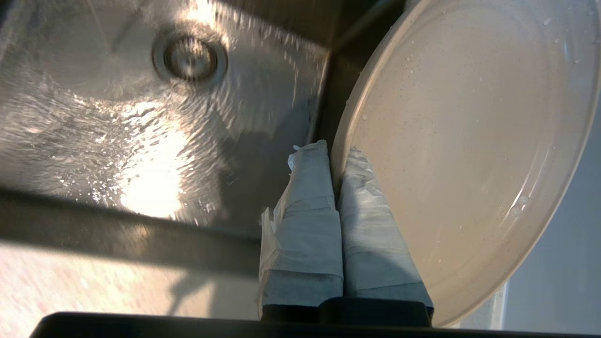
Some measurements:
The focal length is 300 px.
viewer distance to the spot at (166, 216):
18.8 in
camera range to the spot at (75, 200):
17.1 in
the spot at (166, 216) to the spot at (75, 200) dist:
5.0 in
the spot at (136, 213) camera distance:
18.1 in
